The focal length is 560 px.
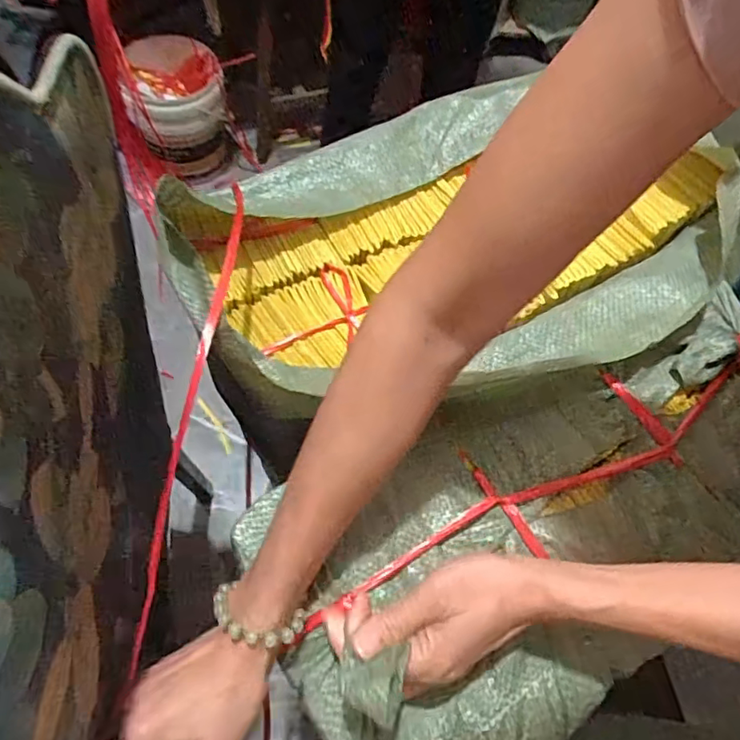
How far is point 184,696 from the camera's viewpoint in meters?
0.320

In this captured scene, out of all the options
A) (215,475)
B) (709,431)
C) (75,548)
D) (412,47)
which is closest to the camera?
(75,548)

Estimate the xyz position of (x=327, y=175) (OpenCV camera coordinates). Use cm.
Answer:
(-4.0, -18.5, 53.1)

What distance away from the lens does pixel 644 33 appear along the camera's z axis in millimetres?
205

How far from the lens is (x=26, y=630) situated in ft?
0.685

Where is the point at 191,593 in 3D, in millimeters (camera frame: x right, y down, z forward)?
(-332, 416, 1038)

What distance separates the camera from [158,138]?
1369mm

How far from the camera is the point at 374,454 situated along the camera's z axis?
1.039 ft

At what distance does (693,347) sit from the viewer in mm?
473

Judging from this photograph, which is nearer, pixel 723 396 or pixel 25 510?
pixel 25 510

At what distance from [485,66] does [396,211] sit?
4.883ft

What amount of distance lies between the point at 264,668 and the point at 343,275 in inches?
12.37

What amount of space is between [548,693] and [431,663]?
0.104 meters

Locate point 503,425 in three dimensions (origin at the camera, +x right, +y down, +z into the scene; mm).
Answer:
(104, 44, 436)

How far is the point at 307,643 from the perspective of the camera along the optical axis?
366 mm

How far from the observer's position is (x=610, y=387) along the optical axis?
457 mm

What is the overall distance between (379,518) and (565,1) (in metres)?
1.713

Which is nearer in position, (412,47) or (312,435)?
(312,435)

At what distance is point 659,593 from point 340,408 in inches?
8.00

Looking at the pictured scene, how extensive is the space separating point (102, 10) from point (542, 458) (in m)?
1.463

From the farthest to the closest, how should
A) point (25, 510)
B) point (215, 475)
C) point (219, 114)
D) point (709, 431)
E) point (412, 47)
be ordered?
point (412, 47)
point (219, 114)
point (215, 475)
point (709, 431)
point (25, 510)

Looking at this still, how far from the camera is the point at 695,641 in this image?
0.971ft

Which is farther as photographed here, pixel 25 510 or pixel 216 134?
pixel 216 134
